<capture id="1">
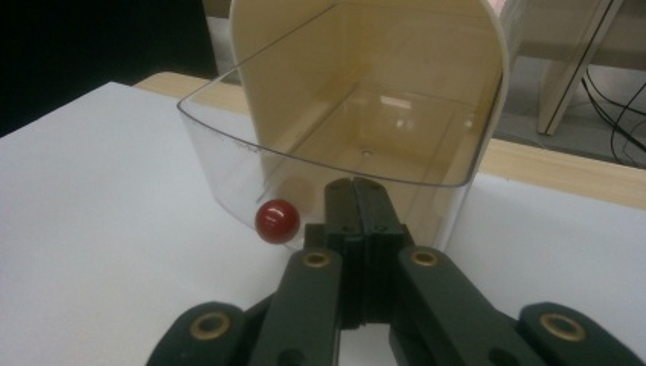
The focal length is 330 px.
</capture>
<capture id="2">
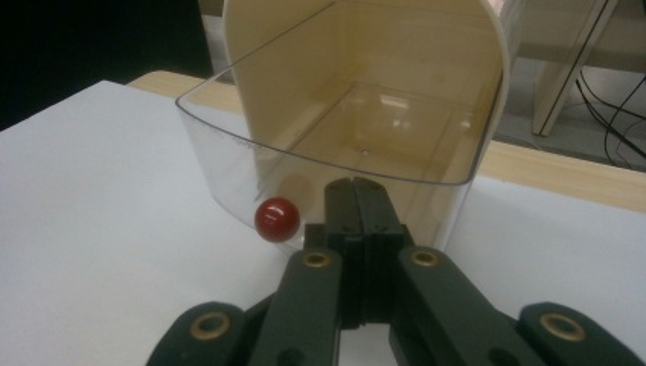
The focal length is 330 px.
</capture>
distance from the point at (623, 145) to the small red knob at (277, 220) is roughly 70.4 in
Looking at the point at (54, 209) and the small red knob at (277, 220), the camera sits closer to the small red knob at (277, 220).
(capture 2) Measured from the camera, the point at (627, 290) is 9.5 in away.
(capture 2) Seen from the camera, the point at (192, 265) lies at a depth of 10.8 in.
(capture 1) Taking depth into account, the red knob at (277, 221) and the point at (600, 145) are 67.5 in apart.
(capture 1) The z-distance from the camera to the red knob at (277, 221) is 5.5 in.
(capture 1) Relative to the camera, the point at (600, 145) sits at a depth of 54.0 in.
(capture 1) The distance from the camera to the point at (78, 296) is 10.3 in.
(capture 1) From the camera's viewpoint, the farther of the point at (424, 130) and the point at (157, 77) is the point at (157, 77).
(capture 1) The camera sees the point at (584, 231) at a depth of 11.1 in.
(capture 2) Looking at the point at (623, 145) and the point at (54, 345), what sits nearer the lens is the point at (54, 345).
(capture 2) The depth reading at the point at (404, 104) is 11.7 in.
